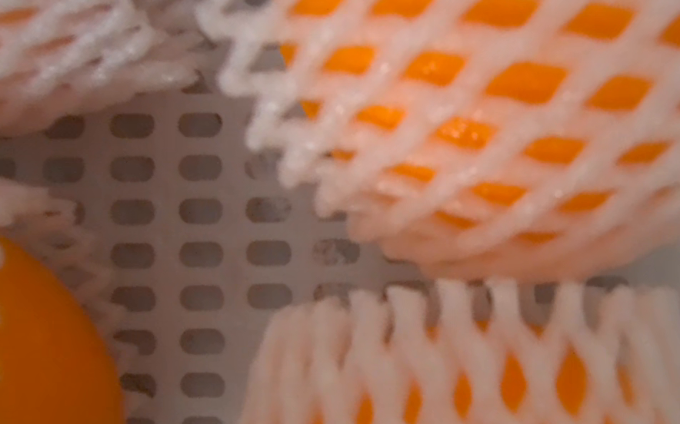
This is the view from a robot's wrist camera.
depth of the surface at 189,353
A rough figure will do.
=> I'd estimate 0.13 metres.
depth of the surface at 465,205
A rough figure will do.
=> I'd estimate 0.06 metres.
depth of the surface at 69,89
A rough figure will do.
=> I'd estimate 0.11 metres.
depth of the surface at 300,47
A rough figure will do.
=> I'd estimate 0.07 metres.
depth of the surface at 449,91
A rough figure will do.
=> I'd estimate 0.06 metres.
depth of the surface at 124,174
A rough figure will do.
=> I'd estimate 0.14 metres.
